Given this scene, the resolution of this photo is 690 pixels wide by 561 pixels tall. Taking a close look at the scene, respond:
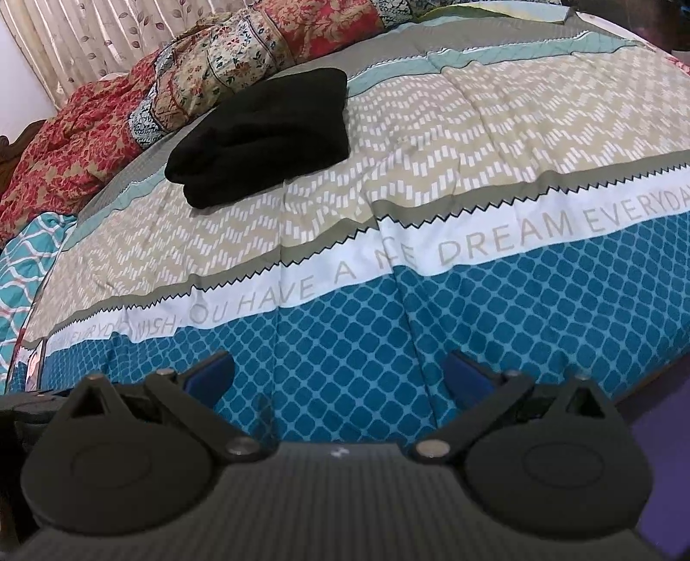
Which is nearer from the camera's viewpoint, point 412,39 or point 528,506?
point 528,506

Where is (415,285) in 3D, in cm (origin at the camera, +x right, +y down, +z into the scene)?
(4.3, 0.3, 17.9)

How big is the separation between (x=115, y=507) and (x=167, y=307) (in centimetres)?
27.1

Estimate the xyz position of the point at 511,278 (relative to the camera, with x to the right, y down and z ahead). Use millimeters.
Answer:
(97, 0, 162)

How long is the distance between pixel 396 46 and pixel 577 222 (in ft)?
1.636

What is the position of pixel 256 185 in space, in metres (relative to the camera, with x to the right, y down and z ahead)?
(-0.087, -0.100, 0.326)

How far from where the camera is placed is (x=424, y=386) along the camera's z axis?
0.152 meters

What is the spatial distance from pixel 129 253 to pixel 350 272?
321 mm

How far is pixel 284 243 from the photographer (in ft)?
0.845

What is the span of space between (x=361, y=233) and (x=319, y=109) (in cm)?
15.2

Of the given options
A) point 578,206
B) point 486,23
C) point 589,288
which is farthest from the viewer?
point 486,23

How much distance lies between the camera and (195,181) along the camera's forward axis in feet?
1.055

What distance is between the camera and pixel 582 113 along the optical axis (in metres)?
0.211

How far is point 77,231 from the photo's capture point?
1.942 ft

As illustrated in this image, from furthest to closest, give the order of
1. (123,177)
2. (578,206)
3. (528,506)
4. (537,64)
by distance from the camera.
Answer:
(123,177), (537,64), (578,206), (528,506)

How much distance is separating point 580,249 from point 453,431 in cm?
15.9

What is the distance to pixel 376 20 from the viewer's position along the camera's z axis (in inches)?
21.07

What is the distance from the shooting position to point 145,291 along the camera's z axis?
30.4 cm

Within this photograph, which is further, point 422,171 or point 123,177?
point 123,177

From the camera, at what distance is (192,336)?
23.3 cm

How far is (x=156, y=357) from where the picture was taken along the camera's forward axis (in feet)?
0.774

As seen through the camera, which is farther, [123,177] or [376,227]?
[123,177]

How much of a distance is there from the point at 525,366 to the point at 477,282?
0.058 metres
